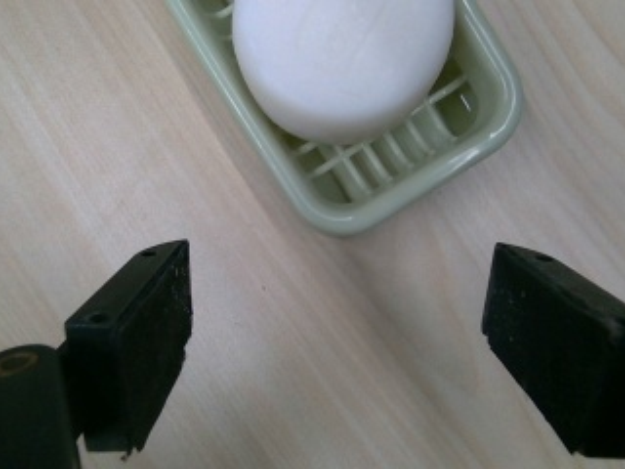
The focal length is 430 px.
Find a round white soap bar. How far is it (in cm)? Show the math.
Pixel: (340, 59)
Endpoints: (241, 71), (438, 71)
Apparent span = 438 - 241 = 197 px
Real span ~ 5.7 cm
Depth = focal length * real span / apparent span = 430 * 5.7 / 197 = 12.4 cm
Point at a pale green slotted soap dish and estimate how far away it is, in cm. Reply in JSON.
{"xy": [352, 182], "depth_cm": 16.6}
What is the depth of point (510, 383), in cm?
17.0
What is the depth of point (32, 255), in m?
0.179
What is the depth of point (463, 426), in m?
0.172
